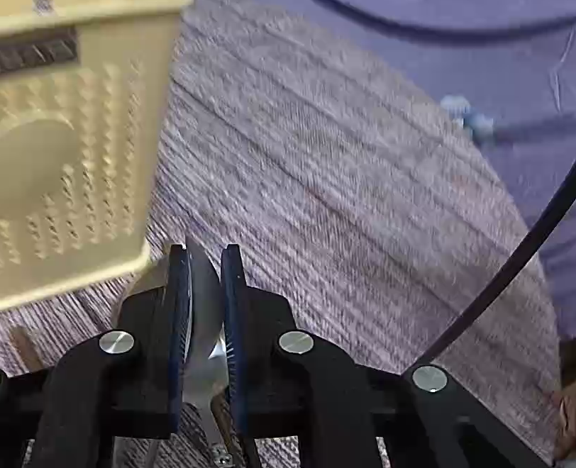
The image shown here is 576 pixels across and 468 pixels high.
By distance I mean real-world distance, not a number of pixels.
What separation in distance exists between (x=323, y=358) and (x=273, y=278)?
168mm

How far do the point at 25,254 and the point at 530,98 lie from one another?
646 mm

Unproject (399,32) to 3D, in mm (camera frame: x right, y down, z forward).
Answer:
(195, -318, 648)

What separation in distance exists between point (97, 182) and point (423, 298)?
0.673 ft

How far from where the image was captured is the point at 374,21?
2.145 feet

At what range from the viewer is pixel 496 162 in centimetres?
61.1

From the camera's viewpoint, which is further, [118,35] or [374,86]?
[374,86]

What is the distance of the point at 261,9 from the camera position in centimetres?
49.0

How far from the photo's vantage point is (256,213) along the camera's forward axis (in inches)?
11.01

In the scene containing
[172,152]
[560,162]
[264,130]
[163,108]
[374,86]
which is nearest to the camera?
[163,108]

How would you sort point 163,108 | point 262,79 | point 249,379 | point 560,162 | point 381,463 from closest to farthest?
point 381,463, point 249,379, point 163,108, point 262,79, point 560,162

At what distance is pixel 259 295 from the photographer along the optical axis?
0.344 feet

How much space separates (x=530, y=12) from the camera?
52.9 cm

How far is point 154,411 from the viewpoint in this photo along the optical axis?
0.232 feet

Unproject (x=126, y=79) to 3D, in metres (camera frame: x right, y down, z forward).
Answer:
(-0.053, -0.051, 0.131)

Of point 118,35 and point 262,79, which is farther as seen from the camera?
point 262,79

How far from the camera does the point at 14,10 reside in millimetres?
138

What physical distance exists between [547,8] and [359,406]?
68.0 centimetres

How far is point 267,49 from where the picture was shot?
0.424m

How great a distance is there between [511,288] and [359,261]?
0.126 metres

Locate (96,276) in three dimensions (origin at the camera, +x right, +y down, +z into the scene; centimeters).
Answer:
(-9.9, 2.6, 21.5)

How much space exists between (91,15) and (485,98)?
0.623 meters

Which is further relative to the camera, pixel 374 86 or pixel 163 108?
pixel 374 86
